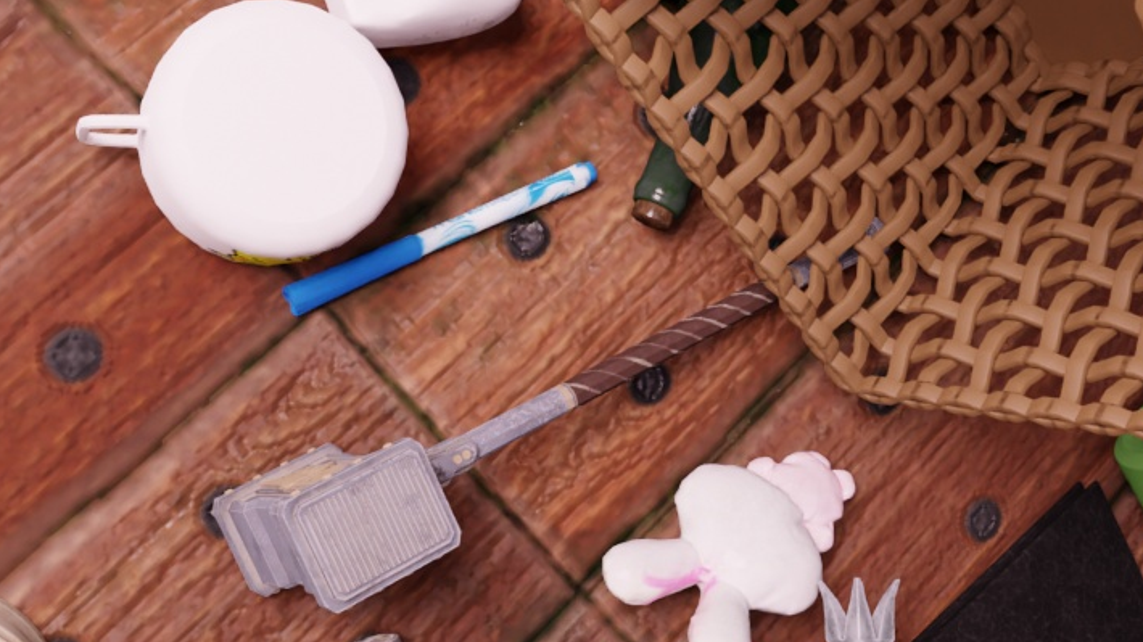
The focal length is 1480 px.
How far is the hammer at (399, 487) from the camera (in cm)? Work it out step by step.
Edge pixels: (232, 555), (773, 300)
Actual span across the line of sight ≈ 24.4 cm
Apparent span = √((773 − 232)² + (555 − 300)²) = 598 px
Distance = focal length × actual span / apparent span = 1480 × 24.4 / 598 = 60.4 cm
